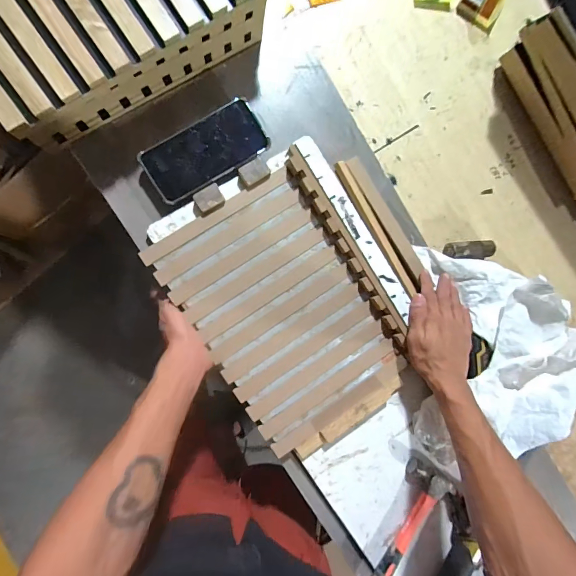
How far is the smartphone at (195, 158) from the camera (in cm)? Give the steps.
Opposite edges: (152, 184), (260, 123)
Real size across the line of sight ≈ 16.8 cm
Size in pixels = √((260 - 152)² + (184 - 123)²) = 124 px
Focal length ≈ 340 px
Depth = focal length × real size / size in pixels = 340 × 16.8 / 124 = 46.1 cm
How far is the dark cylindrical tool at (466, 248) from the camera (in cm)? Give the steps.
Opposite edges: (442, 249), (496, 249)
Real size across the line of sight ≈ 8.4 cm
Size in pixels = 496 - 442 = 54 px
Depth = focal length × real size / size in pixels = 340 × 8.4 / 54 = 52.9 cm
